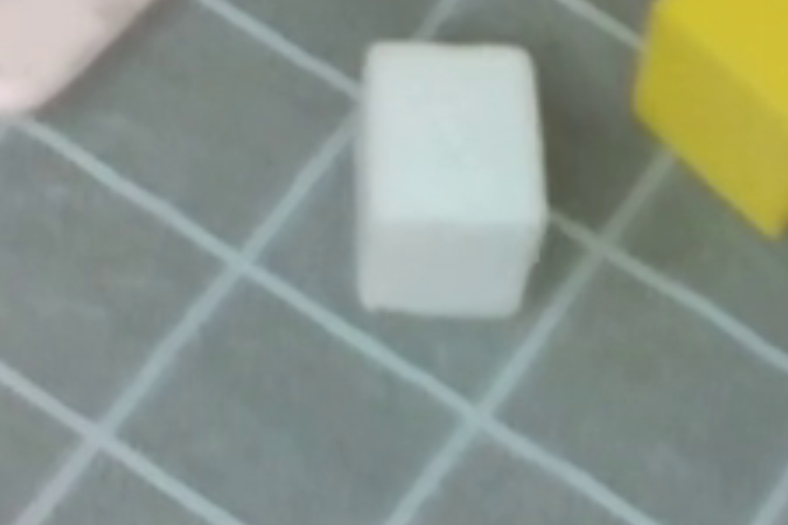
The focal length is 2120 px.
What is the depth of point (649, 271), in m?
0.373
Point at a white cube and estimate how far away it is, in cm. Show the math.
Pixel: (450, 113)
Endpoints: (453, 47), (453, 316)
Apparent span = 316 - 47 = 269 px
Real span ~ 4.6 cm
Depth = focal length * real span / apparent span = 2120 * 4.6 / 269 = 36.3 cm
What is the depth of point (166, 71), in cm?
38.0
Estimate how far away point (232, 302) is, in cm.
36.3
